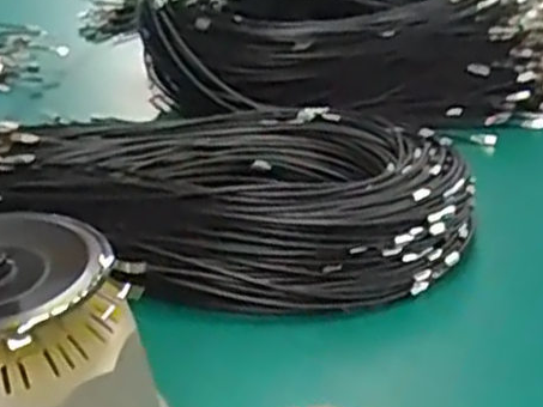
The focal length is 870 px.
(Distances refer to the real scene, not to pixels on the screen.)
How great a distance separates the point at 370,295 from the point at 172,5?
0.466m

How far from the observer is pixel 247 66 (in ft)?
3.053

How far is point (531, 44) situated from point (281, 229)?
0.480 metres

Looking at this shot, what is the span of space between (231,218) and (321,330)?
106 mm

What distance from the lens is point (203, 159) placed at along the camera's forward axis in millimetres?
813

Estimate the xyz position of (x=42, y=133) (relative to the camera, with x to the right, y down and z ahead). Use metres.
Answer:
(-0.221, -0.066, 0.858)

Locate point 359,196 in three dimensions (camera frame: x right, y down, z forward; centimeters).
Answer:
(6.4, -0.4, 64.6)

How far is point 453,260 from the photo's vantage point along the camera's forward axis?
2.194ft

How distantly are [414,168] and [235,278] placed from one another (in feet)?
0.584

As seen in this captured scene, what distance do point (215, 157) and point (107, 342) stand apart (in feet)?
1.358

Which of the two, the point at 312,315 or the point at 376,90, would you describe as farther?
the point at 376,90

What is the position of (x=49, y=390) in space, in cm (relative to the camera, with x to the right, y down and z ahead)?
(-10.1, 8.5, 38.9)

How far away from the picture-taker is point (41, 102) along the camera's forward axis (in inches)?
43.19

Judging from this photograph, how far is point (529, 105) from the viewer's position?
95.8 cm

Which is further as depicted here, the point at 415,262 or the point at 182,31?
the point at 182,31

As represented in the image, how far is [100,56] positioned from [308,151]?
460mm

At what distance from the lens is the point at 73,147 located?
0.824 metres

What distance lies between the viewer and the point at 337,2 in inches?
44.64

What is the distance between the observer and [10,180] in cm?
74.5

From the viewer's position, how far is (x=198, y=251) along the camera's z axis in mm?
642
